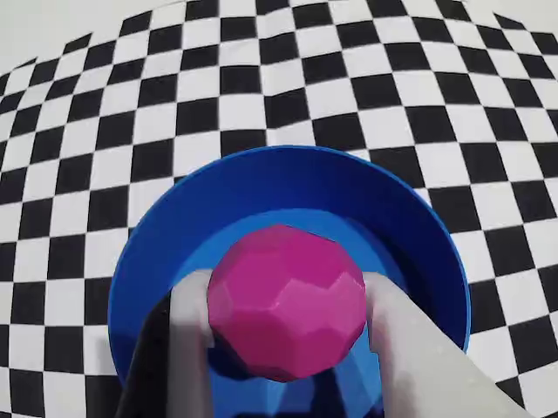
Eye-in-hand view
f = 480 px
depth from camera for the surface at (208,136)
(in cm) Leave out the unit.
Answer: 19.9
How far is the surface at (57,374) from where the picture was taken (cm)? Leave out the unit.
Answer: 14.9
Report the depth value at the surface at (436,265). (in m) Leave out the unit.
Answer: 0.142
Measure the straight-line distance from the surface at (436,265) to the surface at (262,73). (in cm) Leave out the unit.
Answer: 12.9
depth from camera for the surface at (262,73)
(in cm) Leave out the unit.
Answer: 22.0
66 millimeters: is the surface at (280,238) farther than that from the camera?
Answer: Yes
